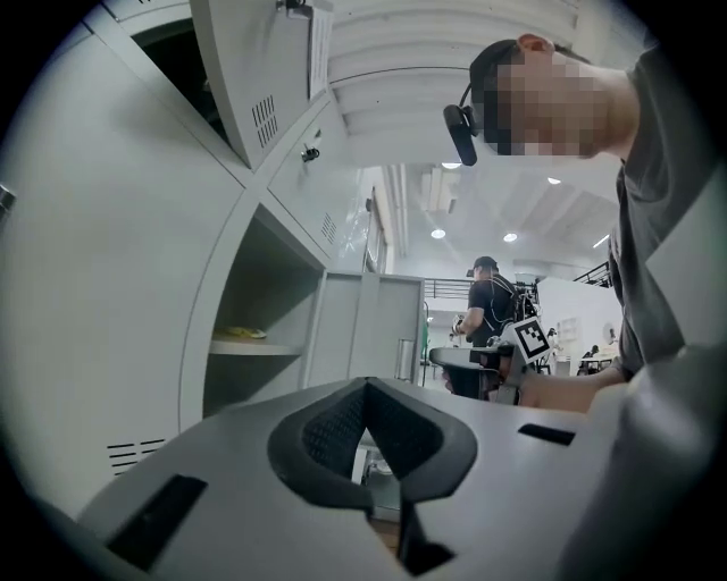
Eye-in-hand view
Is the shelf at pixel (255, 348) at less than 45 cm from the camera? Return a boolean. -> true
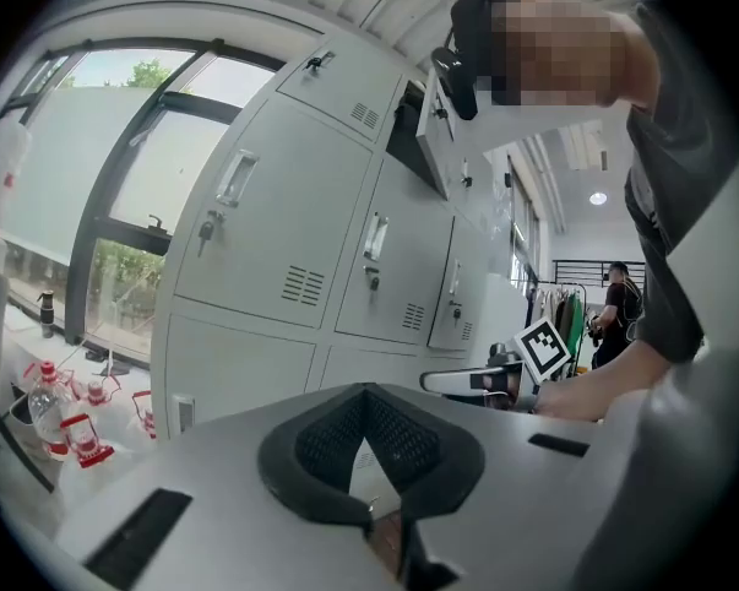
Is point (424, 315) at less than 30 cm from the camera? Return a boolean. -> false
